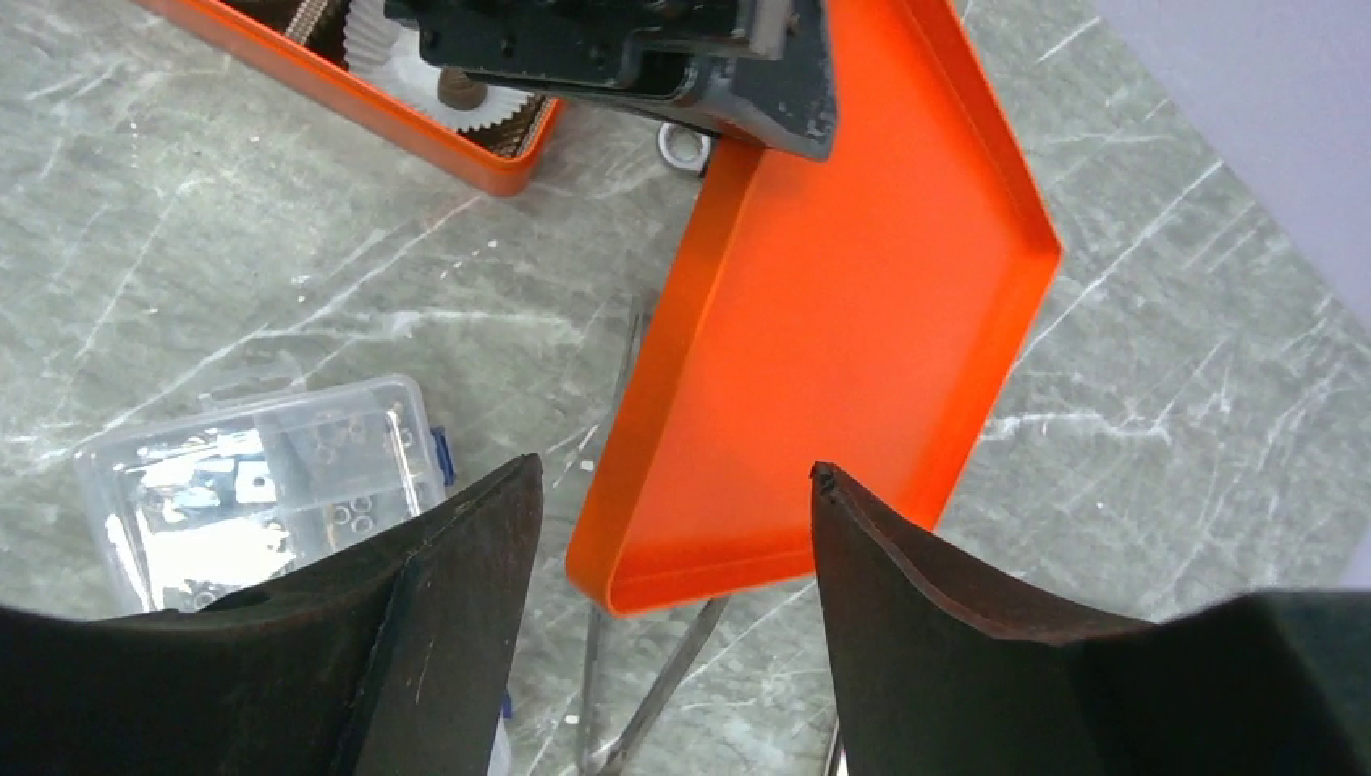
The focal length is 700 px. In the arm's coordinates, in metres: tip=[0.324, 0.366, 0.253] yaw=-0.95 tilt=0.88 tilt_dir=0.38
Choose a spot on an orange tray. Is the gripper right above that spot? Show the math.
Orange tray: at (864, 270)
Spot straight below the gripper: (637, 453)
Gap right in the picture ≈ 0.100 m
Gap up in the picture ≈ 0.060 m
Picture right, in the arm's axes = (cos(yaw), sin(yaw)) = (cos(-0.95), sin(-0.95)) = (0.582, -0.813)
Picture up, in the arm's axes = (-sin(yaw), cos(yaw)) = (0.813, 0.582)
Move = gap right × picture right + gap up × picture up = 0.100 × (0.582, -0.813) + 0.060 × (0.813, 0.582) = (0.107, -0.046) m
Goal = tip + move = (0.324, 0.366) + (0.107, -0.046) = (0.431, 0.320) m
Length of the move = √(0.107² + (-0.046)²) = 0.116 m
Lined up (within 0.02 m)? 0.116 ≥ 0.02, so no
